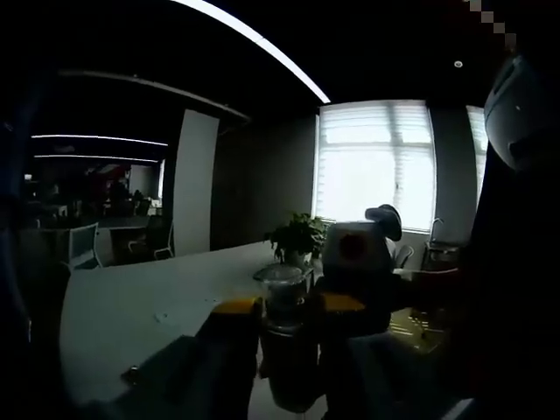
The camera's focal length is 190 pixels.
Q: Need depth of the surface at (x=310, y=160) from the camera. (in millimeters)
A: 2769 mm
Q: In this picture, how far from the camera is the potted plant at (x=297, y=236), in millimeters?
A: 1113 mm
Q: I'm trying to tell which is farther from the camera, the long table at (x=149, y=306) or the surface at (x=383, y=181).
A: The surface at (x=383, y=181)
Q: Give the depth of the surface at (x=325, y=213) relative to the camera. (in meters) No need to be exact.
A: 2.70 m
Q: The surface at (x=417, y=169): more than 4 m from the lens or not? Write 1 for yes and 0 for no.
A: 0
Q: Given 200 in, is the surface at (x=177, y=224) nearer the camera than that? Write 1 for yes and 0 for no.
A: 1
